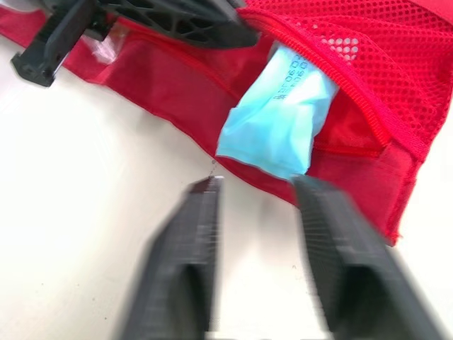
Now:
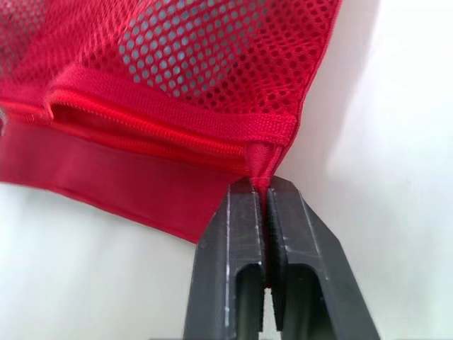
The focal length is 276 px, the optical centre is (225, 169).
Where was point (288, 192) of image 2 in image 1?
on the gripper
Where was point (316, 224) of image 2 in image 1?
on the gripper
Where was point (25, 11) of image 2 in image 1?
out of view
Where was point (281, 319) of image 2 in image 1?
on the gripper
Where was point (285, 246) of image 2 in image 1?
on the gripper
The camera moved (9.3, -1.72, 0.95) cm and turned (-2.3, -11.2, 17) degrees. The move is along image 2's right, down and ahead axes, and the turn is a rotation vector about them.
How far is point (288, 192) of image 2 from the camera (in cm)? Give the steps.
Match in image 1: it moves with the camera, so can't triangulate
Estimated depth ≈ 7.5 cm
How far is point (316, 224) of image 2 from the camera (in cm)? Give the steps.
Match in image 1: it moves with the camera, so can't triangulate
Estimated depth ≈ 6.7 cm
